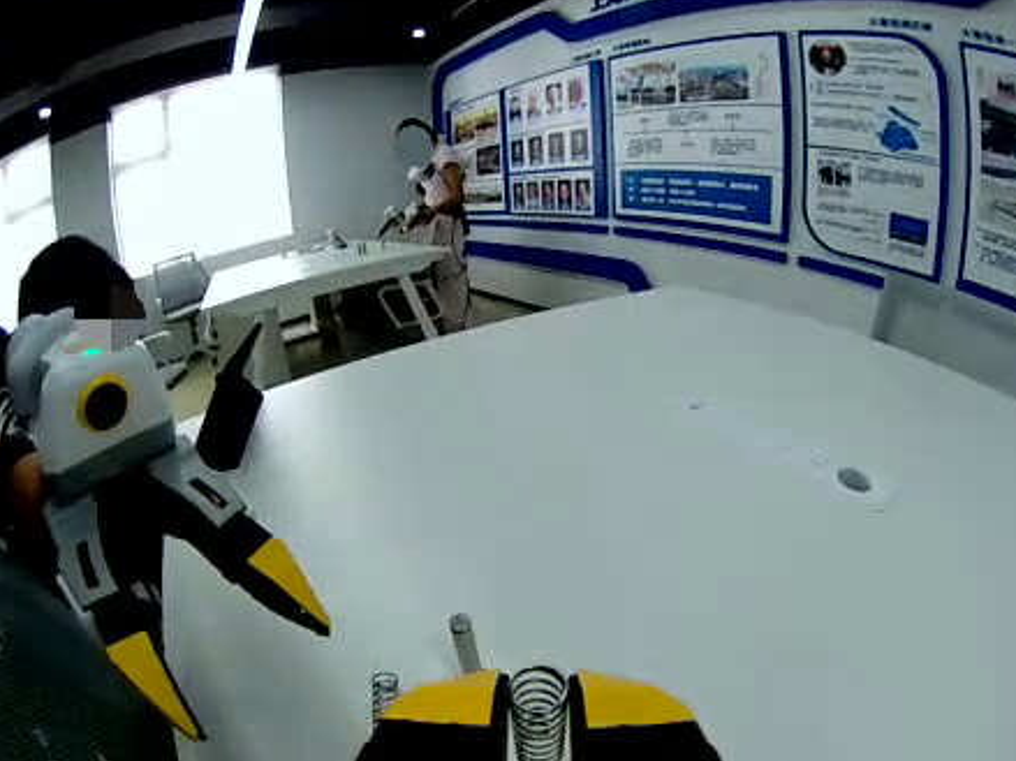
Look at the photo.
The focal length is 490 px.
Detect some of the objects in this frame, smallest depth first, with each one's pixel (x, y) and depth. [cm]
small metal cylinder: [461, 632], 23.3 cm
white power strip: [852, 479], 42.0 cm
white table: [269, 287], 178.6 cm
gray mesh chair: [181, 283], 318.9 cm

